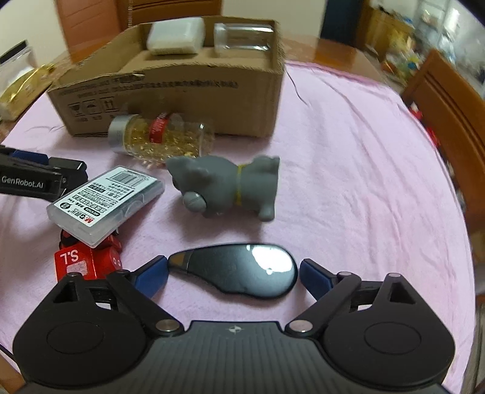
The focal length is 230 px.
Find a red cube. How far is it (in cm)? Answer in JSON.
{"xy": [82, 262], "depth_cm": 12.2}
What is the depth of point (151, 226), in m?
0.166
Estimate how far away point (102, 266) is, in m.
0.127
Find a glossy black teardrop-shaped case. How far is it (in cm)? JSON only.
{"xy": [236, 274], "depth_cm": 14.0}
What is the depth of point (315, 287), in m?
0.115
